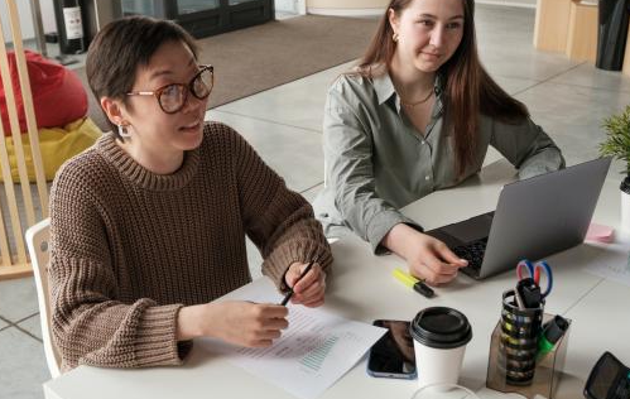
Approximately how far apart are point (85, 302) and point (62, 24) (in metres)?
5.73

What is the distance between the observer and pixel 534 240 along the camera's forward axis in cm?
145

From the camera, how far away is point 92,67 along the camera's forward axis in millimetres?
1395

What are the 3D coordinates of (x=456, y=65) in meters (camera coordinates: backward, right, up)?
(-1.96, 0.40, 0.38)

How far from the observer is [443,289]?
55.1 inches

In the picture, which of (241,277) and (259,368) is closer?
(259,368)

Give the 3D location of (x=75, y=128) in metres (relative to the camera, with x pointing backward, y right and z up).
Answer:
(-3.98, -1.36, 0.40)

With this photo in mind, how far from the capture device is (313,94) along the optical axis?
5408mm

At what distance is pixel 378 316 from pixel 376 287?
111 millimetres

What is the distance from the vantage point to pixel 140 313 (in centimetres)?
122

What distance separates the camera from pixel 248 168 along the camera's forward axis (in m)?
1.61

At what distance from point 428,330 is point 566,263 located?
0.59 m

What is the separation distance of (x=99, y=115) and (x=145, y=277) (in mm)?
3634

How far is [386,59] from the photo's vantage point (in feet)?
6.53

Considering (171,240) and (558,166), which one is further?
(558,166)

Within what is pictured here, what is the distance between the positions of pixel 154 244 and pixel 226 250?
0.19 metres

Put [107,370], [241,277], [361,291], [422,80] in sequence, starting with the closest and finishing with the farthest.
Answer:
1. [107,370]
2. [361,291]
3. [241,277]
4. [422,80]

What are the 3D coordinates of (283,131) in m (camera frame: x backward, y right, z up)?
(-4.61, -0.21, 0.44)

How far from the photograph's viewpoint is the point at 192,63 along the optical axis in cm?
139

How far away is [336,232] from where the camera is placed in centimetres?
192

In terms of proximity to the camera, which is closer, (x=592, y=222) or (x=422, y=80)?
(x=592, y=222)

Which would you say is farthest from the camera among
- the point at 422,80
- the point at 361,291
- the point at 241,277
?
the point at 422,80

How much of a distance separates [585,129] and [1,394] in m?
3.74
